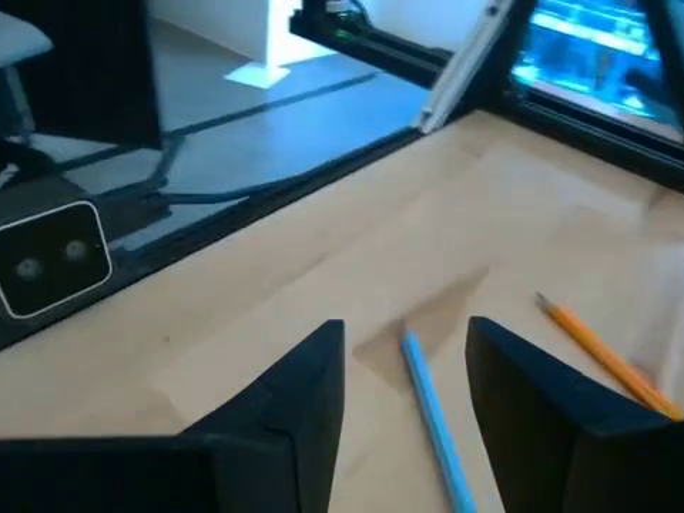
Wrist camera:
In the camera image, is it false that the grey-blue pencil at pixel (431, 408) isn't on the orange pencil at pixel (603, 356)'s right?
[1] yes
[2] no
2
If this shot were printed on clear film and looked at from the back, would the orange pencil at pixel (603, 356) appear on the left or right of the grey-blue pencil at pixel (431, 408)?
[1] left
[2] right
1
